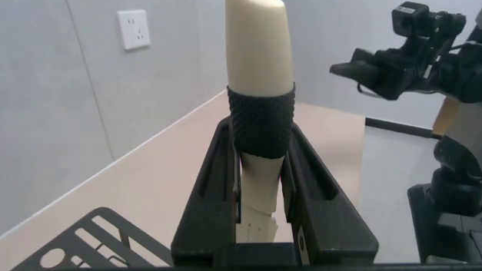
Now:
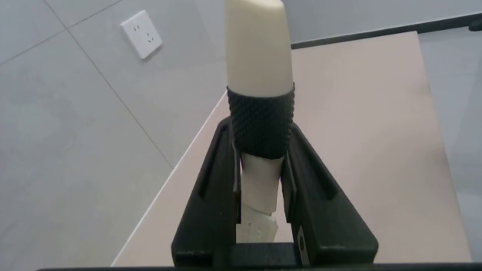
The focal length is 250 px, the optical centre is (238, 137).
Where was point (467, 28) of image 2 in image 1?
[410, 135]
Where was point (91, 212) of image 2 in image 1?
[10, 166]
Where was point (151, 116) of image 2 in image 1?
[113, 101]
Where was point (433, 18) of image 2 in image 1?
[388, 117]
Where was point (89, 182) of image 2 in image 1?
[23, 136]
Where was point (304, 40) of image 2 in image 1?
hidden
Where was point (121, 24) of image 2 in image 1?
[118, 12]
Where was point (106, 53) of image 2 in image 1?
[94, 29]
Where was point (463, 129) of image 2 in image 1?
[388, 216]
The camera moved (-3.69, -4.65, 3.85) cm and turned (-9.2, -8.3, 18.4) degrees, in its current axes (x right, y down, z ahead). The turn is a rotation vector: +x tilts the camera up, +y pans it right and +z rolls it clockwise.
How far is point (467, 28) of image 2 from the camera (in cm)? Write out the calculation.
Match in image 1: (410, 135)
Lens distortion: too large to triangulate
Estimated depth ~ 183.7 cm
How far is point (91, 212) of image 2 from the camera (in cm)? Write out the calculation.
Match in image 1: (10, 166)
Lens distortion: small
Corrected for the turn = (10, 166) rotated by (9.2, 8.3, -18.4) degrees = (85, 182)
Shift in y = 182 - 212 = -30 px
Pixels from centre = 182 - 137 = 45 px
Depth = (focal length * move down - pixels from centre * move ahead) / shift = (250 * (-4.65) - 45 * 3.85) / (-30) = (-1162.5 - 173.25) / (-30) = -1335.75 / (-30) = 44.5 cm
